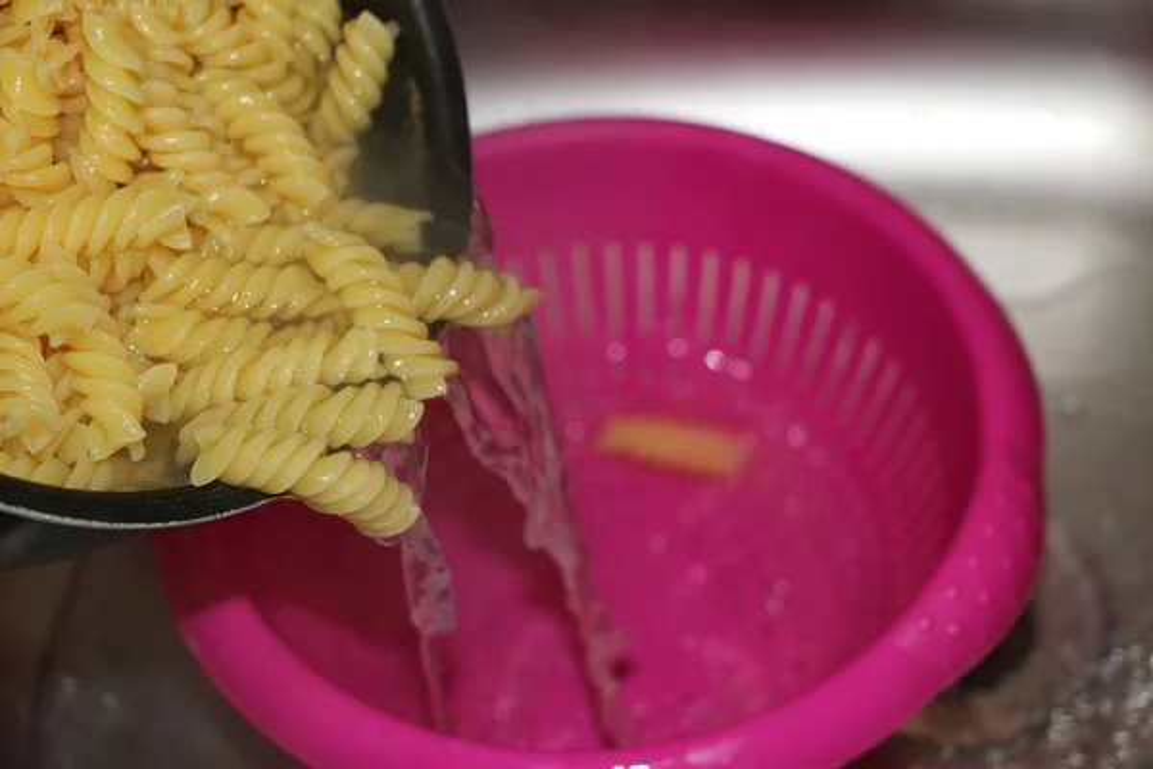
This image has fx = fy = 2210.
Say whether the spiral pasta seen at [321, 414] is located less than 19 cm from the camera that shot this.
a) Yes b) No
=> b)
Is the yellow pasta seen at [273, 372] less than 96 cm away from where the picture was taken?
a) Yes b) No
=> a)
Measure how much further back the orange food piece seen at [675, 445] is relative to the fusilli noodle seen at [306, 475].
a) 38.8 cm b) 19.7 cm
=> b)
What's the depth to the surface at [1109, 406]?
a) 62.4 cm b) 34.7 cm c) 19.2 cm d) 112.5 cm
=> a)
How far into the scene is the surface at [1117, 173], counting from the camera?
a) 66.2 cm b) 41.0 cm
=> a)
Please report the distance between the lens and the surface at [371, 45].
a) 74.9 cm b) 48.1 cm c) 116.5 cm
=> b)
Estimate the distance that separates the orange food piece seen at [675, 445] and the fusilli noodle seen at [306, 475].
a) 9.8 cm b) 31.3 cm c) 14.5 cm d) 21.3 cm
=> d)
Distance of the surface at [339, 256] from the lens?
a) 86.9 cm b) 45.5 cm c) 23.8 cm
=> b)
